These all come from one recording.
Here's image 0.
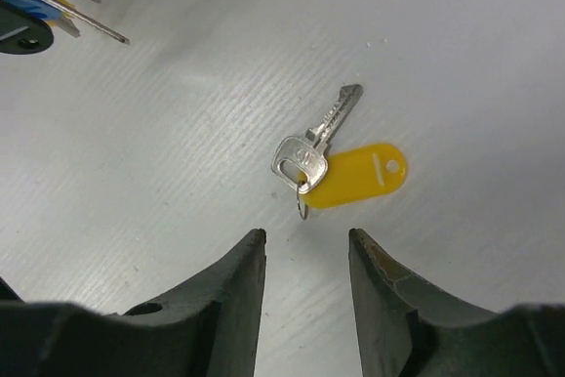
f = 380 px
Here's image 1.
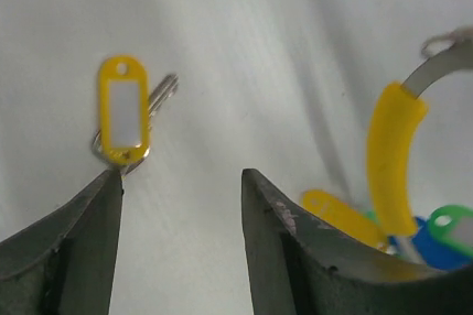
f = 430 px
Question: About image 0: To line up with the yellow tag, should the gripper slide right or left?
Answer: right

